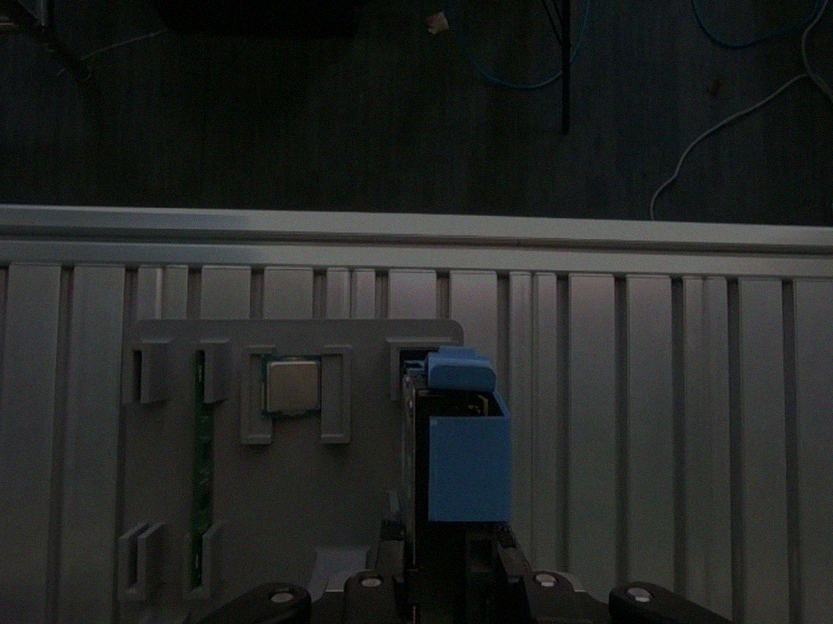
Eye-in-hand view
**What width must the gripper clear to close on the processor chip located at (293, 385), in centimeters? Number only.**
3.1

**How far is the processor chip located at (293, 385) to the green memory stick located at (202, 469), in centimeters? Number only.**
7.0

